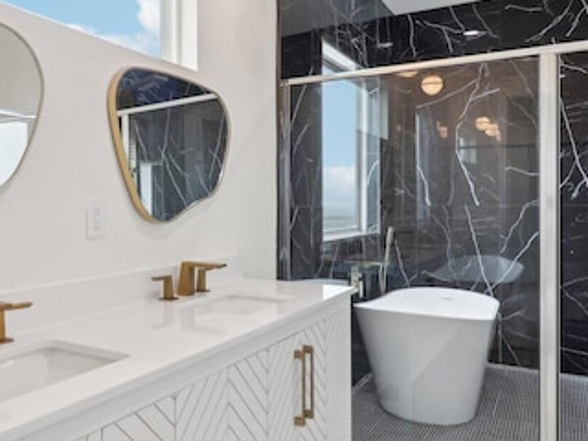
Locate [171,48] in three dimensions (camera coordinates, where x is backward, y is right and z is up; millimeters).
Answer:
(-2118, -472, 658)

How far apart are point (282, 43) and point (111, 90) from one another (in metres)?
1.28

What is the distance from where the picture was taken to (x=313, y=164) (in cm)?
287

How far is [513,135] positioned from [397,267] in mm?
776

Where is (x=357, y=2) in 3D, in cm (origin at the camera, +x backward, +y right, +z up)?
(-368, 38, 138)

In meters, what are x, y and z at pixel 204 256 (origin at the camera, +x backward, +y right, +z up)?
(-2.18, -0.35, -0.14)

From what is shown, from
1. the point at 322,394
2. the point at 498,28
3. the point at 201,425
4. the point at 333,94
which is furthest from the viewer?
the point at 498,28

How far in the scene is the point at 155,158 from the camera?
188cm

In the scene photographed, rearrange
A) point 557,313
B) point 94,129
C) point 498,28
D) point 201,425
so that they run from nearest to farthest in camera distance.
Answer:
point 201,425 < point 94,129 < point 557,313 < point 498,28

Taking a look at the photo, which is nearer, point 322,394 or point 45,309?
point 45,309

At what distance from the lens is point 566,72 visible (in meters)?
2.51

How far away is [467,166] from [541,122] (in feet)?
1.59

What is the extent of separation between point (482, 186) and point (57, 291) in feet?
6.61

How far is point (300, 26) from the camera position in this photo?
290cm

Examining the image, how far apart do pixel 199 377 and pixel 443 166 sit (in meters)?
1.94

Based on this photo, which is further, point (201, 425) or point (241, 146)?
point (241, 146)

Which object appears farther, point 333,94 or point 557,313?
point 333,94

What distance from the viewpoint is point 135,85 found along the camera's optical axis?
1781 millimetres

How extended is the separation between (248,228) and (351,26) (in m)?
1.73

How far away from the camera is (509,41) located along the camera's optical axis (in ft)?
14.0

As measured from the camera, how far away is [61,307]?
4.89 feet

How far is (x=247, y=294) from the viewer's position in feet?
6.75

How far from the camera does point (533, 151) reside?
8.13ft
